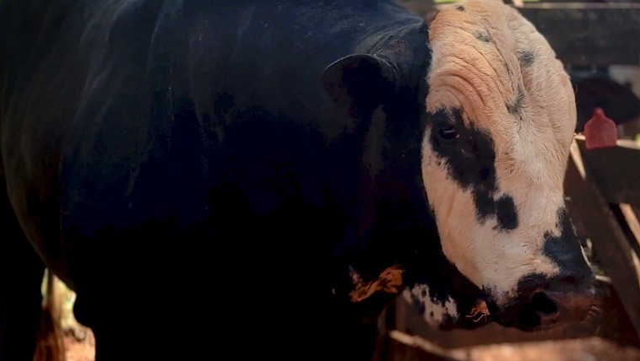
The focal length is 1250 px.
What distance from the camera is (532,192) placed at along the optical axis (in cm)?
245

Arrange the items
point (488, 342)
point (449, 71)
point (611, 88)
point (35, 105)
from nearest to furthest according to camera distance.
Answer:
point (449, 71), point (611, 88), point (35, 105), point (488, 342)

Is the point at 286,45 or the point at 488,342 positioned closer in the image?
the point at 286,45

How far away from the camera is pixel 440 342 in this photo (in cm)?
514

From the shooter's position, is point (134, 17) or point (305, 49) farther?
point (134, 17)

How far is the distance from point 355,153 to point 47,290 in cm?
219

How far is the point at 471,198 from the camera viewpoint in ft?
8.20

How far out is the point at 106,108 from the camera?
3.18m

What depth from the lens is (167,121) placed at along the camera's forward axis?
9.85 ft

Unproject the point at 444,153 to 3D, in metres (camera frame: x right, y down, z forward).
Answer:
(0.25, -0.05, 2.54)

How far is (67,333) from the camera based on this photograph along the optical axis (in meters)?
5.65

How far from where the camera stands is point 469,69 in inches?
99.7

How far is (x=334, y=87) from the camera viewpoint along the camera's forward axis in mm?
2572

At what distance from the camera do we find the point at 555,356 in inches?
261

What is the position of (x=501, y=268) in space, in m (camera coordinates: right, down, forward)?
(0.36, 0.17, 2.46)

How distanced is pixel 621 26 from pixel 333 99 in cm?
147

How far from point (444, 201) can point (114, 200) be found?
0.90 meters

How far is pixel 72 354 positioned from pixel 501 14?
334 centimetres

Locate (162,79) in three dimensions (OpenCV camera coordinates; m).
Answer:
(-0.39, -0.25, 3.06)

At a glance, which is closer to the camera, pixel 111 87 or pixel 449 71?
pixel 449 71

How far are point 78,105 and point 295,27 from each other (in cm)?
80

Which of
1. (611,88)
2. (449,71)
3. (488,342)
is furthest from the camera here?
(488,342)

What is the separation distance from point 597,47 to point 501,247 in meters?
1.54
